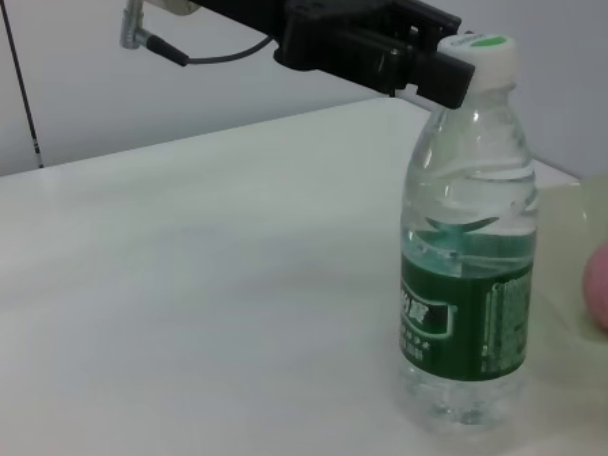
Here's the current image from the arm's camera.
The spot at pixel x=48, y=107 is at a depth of 83.7 centimetres.
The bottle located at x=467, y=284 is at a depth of 36.6 centimetres.
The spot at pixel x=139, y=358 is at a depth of 50.4 centimetres.
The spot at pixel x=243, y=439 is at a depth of 42.9 centimetres.
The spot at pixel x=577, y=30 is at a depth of 65.0 centimetres.
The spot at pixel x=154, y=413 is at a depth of 45.4 centimetres.
